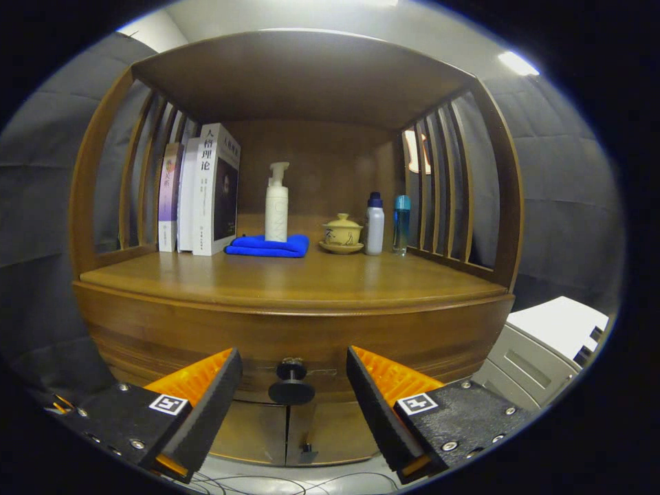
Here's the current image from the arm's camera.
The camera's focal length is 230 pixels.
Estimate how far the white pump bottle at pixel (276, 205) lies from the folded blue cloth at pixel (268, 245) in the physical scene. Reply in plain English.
Roughly 93 mm.

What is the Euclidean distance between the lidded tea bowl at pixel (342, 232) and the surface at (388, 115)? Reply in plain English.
Approximately 340 mm.

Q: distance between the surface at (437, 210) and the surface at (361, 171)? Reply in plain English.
Looks like 221 mm.

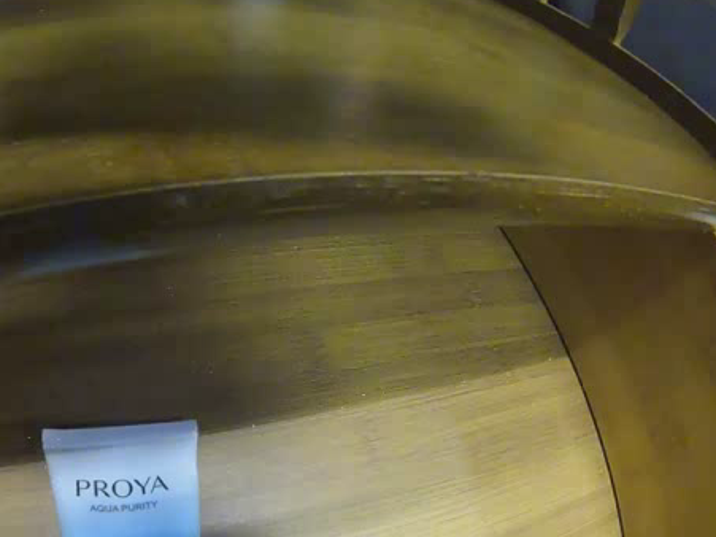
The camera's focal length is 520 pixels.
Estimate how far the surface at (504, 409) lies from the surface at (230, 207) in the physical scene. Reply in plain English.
Roughly 144 mm.

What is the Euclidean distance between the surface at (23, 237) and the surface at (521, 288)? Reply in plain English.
Approximately 221 mm.

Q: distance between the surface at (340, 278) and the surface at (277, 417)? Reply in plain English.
Looks like 71 mm.

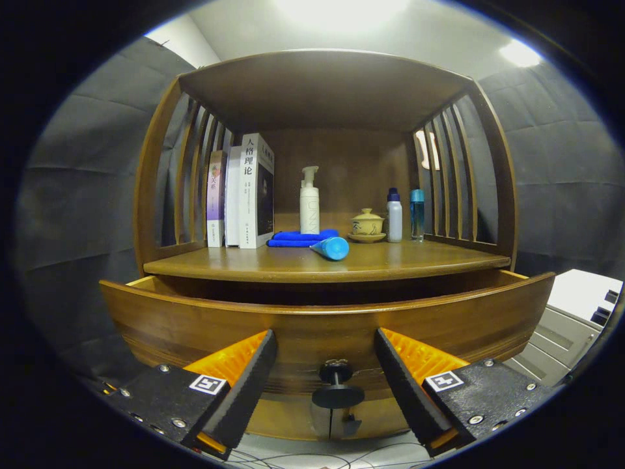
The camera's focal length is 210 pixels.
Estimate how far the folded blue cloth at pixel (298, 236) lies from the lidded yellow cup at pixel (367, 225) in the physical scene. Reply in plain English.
Roughly 149 mm.

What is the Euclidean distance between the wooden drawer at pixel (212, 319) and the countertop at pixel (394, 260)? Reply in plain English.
Approximately 226 mm.

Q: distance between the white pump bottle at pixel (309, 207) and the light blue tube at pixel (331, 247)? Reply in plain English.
Looks like 203 mm.

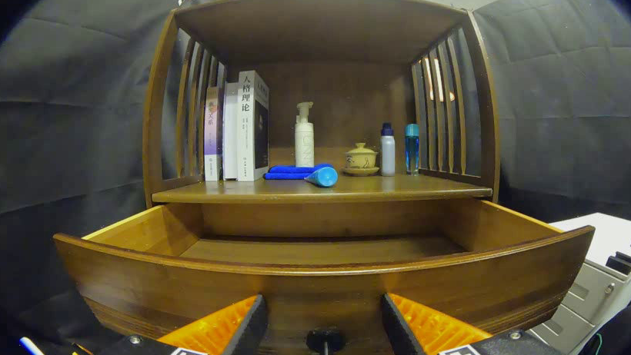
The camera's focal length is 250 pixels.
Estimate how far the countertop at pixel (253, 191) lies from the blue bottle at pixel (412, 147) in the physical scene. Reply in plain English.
Roughly 407 mm.

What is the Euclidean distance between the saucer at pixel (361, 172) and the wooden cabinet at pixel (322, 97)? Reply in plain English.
Approximately 270 mm.

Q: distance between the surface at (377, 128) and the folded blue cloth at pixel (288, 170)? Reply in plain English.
Looks like 298 mm.

